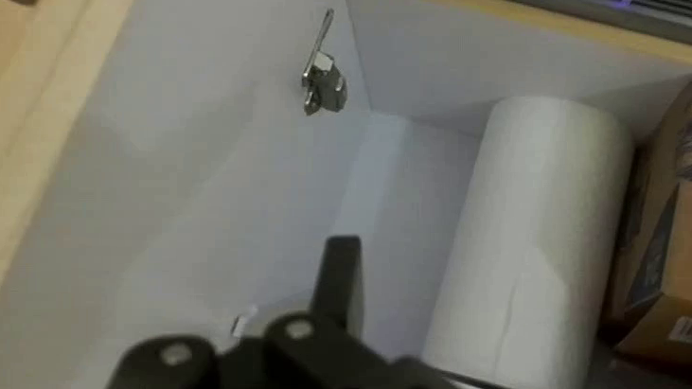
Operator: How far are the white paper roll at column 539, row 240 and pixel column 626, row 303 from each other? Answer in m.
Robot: about 0.099 meters
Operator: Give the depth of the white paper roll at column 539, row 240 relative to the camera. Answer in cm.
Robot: about 64.3 centimeters
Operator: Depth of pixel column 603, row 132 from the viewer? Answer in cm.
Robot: about 65.5 centimeters
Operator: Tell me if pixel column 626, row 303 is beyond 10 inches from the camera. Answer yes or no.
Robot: yes
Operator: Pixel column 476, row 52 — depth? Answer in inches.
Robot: about 24.2 inches
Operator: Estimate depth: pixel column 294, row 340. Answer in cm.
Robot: about 11.3 centimeters
